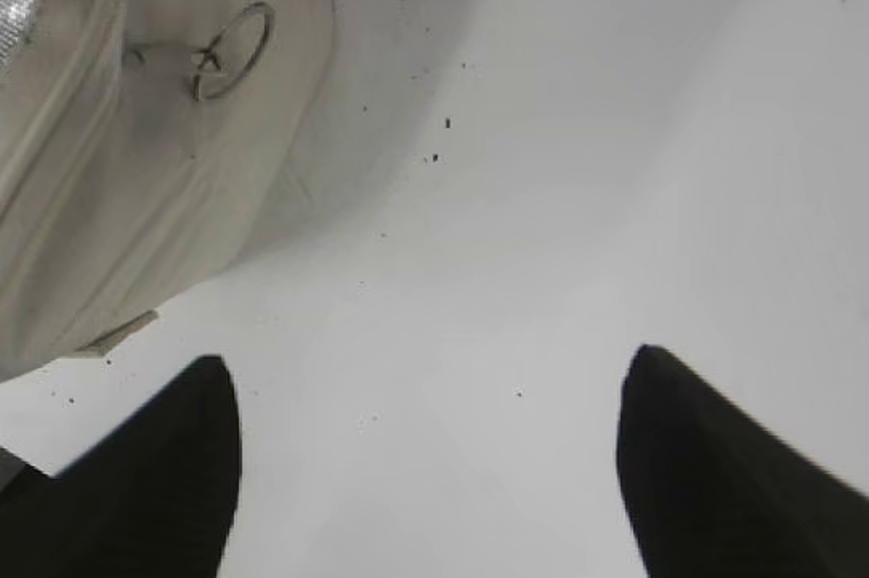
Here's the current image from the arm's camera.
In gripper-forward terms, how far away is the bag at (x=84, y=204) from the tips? Only counting the approach direction, the bag at (x=84, y=204) is forward of the fingertip plane by 70 mm.
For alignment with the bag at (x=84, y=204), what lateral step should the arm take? The sideways correction needed to align the end effector with the bag at (x=84, y=204) is 77 mm to the left.
